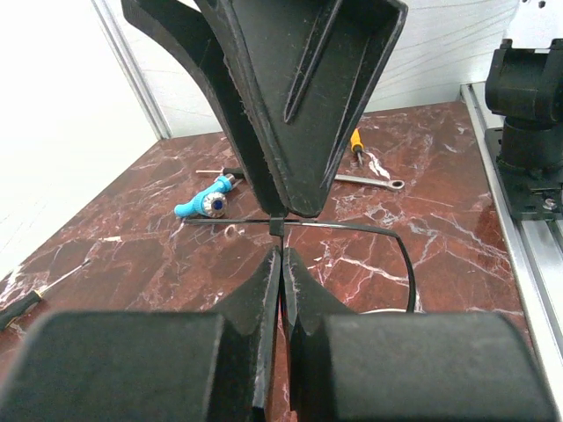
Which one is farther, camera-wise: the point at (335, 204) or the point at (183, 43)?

the point at (335, 204)

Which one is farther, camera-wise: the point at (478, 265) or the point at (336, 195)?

the point at (336, 195)

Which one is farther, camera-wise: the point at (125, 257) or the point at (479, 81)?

the point at (479, 81)

